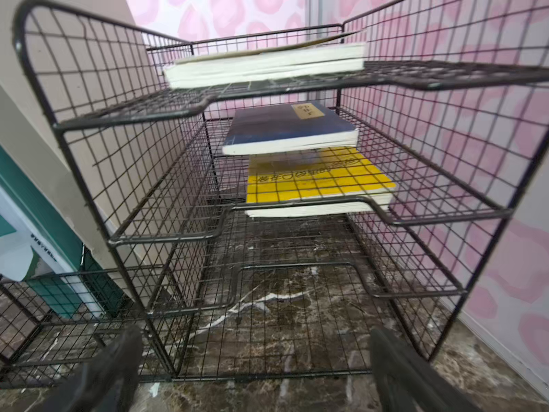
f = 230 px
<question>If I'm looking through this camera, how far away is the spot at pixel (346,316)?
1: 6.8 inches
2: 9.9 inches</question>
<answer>2: 9.9 inches</answer>
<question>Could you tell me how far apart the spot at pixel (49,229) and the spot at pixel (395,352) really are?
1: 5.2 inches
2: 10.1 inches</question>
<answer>2: 10.1 inches</answer>
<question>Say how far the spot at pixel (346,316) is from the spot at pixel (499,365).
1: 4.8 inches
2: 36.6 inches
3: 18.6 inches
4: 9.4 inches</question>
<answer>1: 4.8 inches</answer>
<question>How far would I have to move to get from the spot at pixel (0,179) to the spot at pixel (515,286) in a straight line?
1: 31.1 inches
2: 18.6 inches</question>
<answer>2: 18.6 inches</answer>
